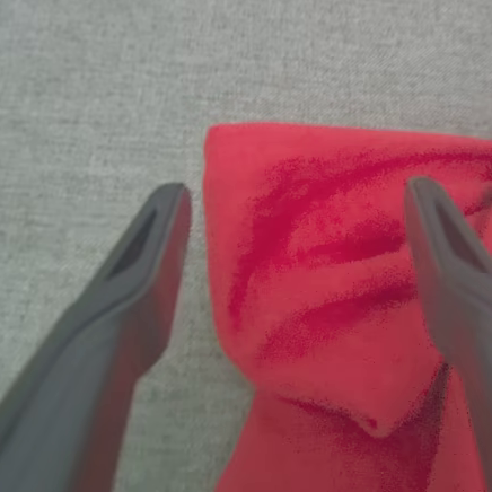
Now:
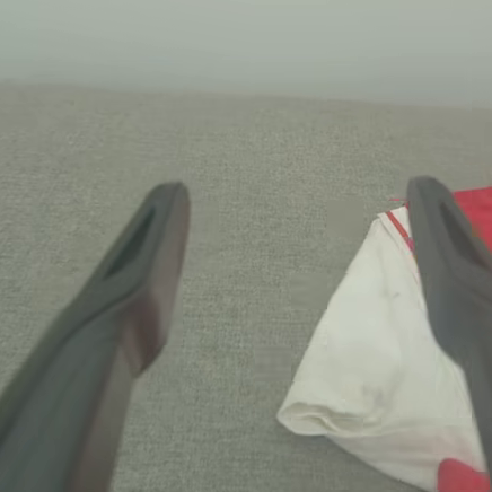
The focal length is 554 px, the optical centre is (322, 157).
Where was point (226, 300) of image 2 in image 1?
out of view
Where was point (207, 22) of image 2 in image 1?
out of view
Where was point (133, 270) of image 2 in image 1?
on the gripper
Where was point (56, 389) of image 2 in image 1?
on the gripper
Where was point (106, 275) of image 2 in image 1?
on the gripper
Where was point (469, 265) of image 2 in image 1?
on the gripper
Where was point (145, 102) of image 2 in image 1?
out of view
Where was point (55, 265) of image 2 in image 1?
out of view
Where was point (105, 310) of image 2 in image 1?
on the gripper
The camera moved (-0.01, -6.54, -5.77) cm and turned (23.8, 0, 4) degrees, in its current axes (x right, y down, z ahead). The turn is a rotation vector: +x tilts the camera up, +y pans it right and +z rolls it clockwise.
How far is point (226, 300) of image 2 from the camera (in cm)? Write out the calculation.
In image 1: out of view, so can't triangulate
Depth ≈ 27.2 cm
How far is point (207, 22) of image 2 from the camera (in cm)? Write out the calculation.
In image 1: out of view, so can't triangulate
Depth ≈ 56.7 cm
